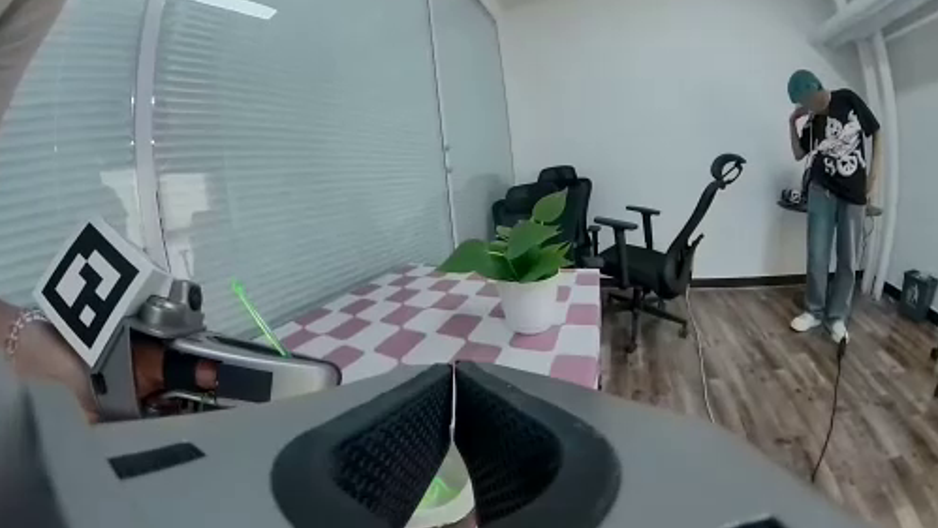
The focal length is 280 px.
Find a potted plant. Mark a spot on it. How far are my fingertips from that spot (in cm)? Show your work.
Where the fingertips would meet: pixel (441, 357), depth ≈ 10.7 cm
Potted plant: pixel (525, 303), depth ≈ 41.5 cm
Ahead = object depth − fingertip depth = 41.5 − 10.7 = 30.8 cm
Right of the fingertips ≈ 10.7 cm
Down from the fingertips ≈ 6.8 cm
Total distance = √(ahead² + right² + down²) = √(30.8² + 10.7² + 6.8²) = 33.3 cm
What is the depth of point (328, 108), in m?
0.733
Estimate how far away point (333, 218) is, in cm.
75.2
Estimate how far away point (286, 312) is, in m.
0.609
